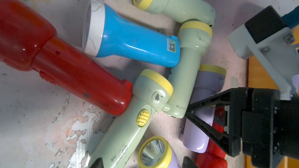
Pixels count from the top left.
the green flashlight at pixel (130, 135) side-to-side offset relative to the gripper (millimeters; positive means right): -13
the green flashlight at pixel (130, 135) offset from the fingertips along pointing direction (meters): 0.038
